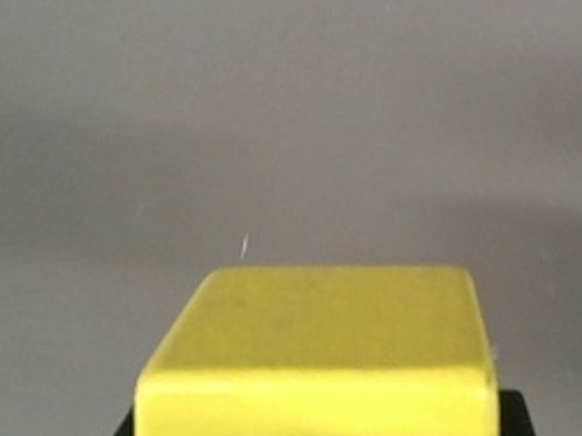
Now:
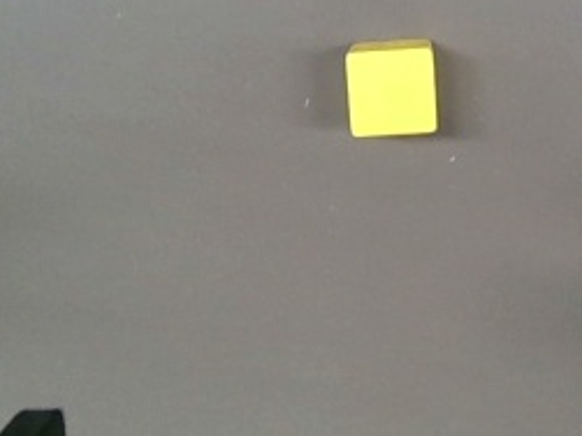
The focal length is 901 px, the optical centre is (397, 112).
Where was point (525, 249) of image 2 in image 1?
out of view
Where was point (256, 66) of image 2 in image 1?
[150, 185]
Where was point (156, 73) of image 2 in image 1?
out of view
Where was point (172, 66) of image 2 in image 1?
[2, 175]
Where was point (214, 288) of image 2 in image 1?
out of view
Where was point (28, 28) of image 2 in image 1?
out of view
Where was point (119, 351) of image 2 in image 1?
out of view
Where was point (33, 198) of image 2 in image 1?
out of view
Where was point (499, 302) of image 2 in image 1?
out of view
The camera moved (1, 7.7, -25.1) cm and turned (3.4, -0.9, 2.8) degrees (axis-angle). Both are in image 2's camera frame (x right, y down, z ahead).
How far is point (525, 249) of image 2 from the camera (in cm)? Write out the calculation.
In image 1: out of view, so can't triangulate
Depth: about 56.9 cm
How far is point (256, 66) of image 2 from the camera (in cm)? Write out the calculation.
In image 1: (150, 185)
Lens distortion: small
Without the rotation = (150, 185) rotated by (-3.4, 0.9, -2.8) degrees = (169, 250)
Disparity in y = 250 - 66 = 184 px
Pixels from centre = 250 - 112 = 138 px
Depth = (focal length * move down - pixels from centre * move ahead) / disparity = (901 * 7.7 - 138 * (-25.1)) / 184 = (6937.7 - (-3463.8)) / 184 = 10401.5 / 184 = 56.5 cm
